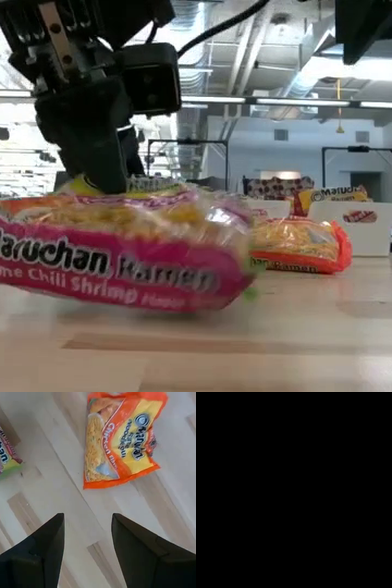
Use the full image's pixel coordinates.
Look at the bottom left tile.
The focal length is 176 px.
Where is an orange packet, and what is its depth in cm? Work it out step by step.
Pixel: (122, 437)
Endpoints: (85, 438), (155, 442)
Size in the image = √((155 - 85)² + (442 - 438)²) = 70 px
Physical size ≈ 10.2 cm
Distance from the camera = focal length · physical size / size in the image = 176 · 10.2 / 70 = 25.6 cm
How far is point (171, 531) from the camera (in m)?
0.290
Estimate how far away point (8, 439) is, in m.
0.323
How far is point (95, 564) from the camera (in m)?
0.323
